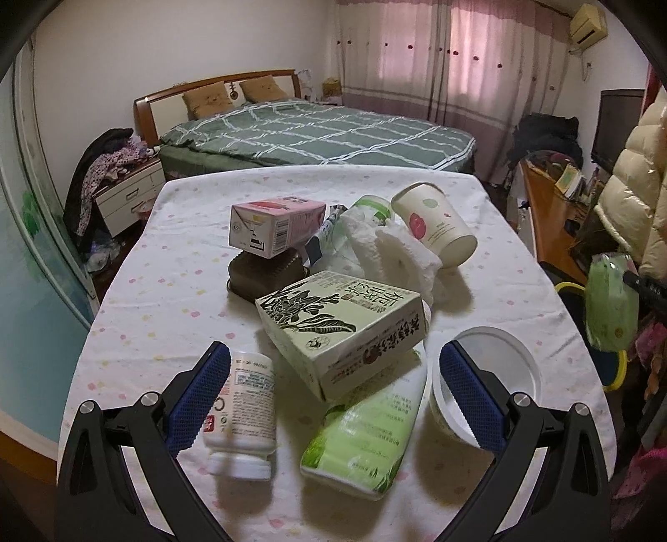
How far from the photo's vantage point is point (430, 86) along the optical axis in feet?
7.164

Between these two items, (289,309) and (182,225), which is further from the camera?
(182,225)

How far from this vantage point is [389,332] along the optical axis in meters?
0.121

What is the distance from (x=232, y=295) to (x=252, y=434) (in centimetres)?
15.4

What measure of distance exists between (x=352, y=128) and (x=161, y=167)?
4.686 ft

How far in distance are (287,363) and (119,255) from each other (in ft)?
6.498

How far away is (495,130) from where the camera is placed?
2.000 metres

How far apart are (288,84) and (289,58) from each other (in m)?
0.378

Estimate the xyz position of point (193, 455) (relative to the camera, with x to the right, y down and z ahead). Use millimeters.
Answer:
(-100, 133, 133)

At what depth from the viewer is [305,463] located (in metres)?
0.103

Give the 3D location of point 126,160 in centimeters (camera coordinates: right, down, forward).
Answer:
(-144.2, -80.7, 123.8)

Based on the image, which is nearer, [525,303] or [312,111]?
[525,303]

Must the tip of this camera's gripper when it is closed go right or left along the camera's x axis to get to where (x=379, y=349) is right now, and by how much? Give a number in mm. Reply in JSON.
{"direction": "right", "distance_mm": 24}

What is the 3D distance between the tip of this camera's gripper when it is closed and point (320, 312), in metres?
0.021

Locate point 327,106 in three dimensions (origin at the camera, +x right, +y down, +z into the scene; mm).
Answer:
(-35, -1790, 2298)

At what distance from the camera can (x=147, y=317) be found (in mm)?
218

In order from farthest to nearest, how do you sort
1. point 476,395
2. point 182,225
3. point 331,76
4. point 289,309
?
point 331,76 > point 182,225 > point 289,309 > point 476,395

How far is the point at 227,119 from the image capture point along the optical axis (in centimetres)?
166.5

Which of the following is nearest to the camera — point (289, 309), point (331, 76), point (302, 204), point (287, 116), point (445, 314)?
point (289, 309)

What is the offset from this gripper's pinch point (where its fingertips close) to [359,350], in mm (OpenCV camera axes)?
(14, 0, -16)

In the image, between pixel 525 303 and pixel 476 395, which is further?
pixel 525 303

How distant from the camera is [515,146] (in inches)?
67.45

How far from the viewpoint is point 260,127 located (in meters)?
1.568

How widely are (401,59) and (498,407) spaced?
11.270ft

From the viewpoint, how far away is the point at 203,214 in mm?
357

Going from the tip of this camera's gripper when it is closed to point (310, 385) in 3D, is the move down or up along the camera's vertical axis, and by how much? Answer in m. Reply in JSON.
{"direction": "down", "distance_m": 0.021}

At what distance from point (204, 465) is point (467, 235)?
298 millimetres
